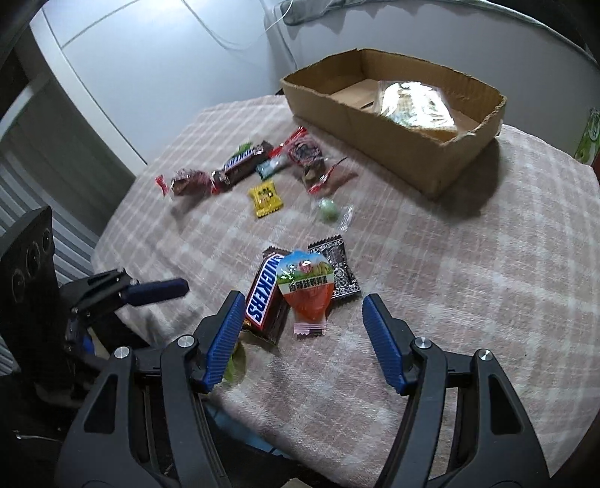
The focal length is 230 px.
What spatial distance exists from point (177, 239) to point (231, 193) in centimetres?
8.5

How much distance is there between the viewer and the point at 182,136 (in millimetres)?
431

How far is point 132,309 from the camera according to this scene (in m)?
0.213

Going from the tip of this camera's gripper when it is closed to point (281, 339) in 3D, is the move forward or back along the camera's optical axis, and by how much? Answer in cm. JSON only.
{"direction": "forward", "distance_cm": 2.7}

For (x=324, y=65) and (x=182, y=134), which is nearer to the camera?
(x=324, y=65)

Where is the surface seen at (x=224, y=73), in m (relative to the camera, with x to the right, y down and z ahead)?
(-0.217, -0.465, 0.510)

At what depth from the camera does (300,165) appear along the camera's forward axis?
217mm

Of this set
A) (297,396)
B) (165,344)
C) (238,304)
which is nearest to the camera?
(238,304)

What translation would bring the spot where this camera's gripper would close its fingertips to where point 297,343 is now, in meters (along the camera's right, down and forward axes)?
(-0.004, 0.038, 0.023)

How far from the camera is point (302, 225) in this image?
0.206 m

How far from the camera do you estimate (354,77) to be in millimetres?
317

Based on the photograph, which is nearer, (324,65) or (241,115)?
(324,65)

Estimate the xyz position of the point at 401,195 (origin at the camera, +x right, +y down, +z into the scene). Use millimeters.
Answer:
(91, -37, 193)

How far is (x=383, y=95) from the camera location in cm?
21.3

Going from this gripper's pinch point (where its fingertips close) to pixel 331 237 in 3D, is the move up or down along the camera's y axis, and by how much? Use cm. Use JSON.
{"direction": "up", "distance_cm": 3.7}

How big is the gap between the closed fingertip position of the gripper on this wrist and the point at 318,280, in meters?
0.028

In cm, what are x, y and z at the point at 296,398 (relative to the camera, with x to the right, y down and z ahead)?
(-0.4, 11.0, 13.0)

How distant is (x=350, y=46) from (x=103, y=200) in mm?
848

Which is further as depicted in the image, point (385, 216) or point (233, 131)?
point (233, 131)

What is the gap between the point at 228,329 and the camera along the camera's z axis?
9.2 centimetres

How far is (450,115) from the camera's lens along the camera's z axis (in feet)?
0.564

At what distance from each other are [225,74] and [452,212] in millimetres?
659

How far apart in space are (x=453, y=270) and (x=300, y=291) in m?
0.114

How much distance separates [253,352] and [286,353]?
1.04 inches

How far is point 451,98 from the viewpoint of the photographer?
216 mm

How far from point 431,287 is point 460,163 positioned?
107mm

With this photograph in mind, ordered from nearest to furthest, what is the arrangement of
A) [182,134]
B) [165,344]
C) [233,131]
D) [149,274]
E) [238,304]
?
[238,304]
[165,344]
[149,274]
[233,131]
[182,134]
